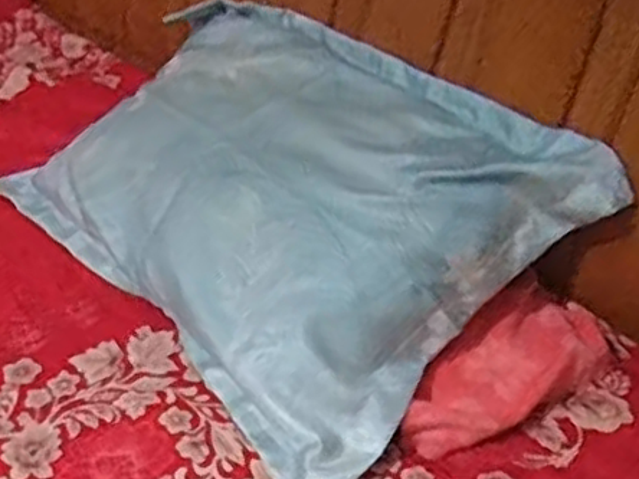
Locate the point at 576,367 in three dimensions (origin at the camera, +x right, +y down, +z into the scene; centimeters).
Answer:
(28.0, 14.0, 95.1)

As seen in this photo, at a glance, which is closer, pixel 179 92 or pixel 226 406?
pixel 226 406

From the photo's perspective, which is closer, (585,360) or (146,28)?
(585,360)

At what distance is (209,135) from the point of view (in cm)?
105.9

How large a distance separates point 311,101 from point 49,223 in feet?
1.343

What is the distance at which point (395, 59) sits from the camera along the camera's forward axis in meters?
1.098

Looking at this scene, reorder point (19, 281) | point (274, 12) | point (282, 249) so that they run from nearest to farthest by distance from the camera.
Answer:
point (282, 249), point (19, 281), point (274, 12)

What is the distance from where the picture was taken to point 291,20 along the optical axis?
1.207 metres

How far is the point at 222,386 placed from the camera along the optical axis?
916mm

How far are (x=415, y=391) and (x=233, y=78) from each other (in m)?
0.475

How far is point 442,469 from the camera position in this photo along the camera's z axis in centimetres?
85.2

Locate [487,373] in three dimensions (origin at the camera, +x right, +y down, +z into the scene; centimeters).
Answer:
(17.8, 14.2, 92.1)

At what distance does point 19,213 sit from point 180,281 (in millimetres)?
374

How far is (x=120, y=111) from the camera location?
3.738 feet

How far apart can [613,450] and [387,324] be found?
0.857 ft

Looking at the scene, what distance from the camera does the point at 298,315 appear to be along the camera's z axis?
0.861 meters

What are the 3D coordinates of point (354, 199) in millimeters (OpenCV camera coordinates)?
(37, -42, 913)

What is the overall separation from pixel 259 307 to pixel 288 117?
10.49 inches

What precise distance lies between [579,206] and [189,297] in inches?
16.42

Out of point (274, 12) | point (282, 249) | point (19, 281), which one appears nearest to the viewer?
point (282, 249)

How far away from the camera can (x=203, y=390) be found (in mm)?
928

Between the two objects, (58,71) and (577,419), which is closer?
(577,419)

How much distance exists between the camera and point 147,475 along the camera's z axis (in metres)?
0.839
